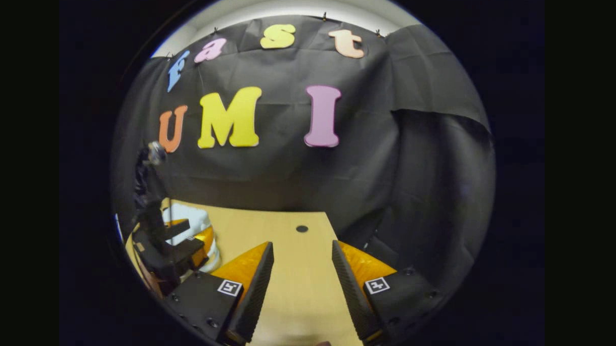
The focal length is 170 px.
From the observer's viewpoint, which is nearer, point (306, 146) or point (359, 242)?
point (306, 146)

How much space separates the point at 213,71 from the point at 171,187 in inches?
30.38

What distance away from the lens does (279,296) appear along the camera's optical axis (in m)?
0.290

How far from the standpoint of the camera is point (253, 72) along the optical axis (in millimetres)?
601

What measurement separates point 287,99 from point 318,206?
0.577m

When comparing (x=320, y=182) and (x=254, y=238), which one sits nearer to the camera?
(x=254, y=238)

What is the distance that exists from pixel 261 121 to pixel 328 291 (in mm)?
740

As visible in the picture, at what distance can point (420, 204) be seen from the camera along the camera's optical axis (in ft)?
1.998

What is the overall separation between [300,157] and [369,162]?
0.333 meters

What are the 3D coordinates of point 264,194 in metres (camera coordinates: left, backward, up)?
(0.204, -0.725, -0.115)

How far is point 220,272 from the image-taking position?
0.256 feet

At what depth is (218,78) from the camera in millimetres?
588

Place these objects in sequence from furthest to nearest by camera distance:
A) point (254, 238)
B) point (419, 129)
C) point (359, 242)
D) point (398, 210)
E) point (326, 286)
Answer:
1. point (359, 242)
2. point (398, 210)
3. point (419, 129)
4. point (254, 238)
5. point (326, 286)

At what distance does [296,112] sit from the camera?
629mm

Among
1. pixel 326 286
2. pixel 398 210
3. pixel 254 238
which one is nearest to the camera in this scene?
pixel 326 286

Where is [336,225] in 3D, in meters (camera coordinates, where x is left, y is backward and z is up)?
(-0.150, -0.798, -0.311)

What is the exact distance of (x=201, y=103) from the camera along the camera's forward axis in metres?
0.604

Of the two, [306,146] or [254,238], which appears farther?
[306,146]

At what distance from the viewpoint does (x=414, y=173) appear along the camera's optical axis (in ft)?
2.129

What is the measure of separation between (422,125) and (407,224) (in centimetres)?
55.4

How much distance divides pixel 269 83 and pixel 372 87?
51.0 cm

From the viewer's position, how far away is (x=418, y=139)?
2.048ft

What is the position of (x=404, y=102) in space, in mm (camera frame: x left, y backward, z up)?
(-490, -629, 410)
